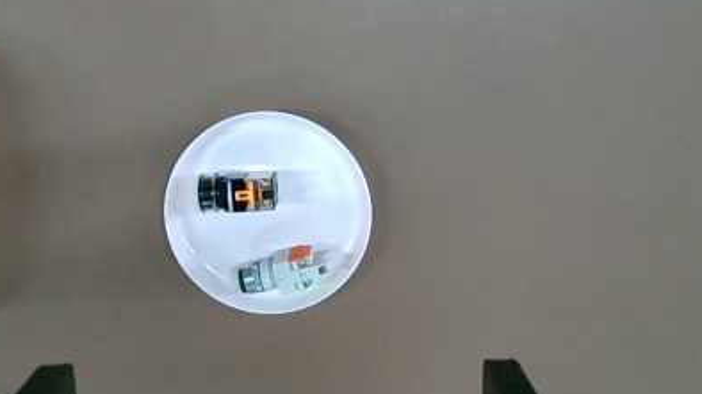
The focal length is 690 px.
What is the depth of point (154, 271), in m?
0.638
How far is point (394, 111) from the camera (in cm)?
60.9
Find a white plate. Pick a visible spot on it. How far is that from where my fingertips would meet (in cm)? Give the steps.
Where the fingertips would meet: at (278, 375), depth ≈ 16.4 cm
White plate: at (323, 188), depth ≈ 61.6 cm
Ahead = object depth − fingertip depth = 61.6 − 16.4 = 45.2 cm
Right of the fingertips ≈ 1.0 cm
Down from the fingertips ≈ -0.3 cm
Total distance = √(ahead² + right² + down²) = √(45.2² + 1.0² + (-0.3)²) = 45.2 cm
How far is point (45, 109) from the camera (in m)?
0.622
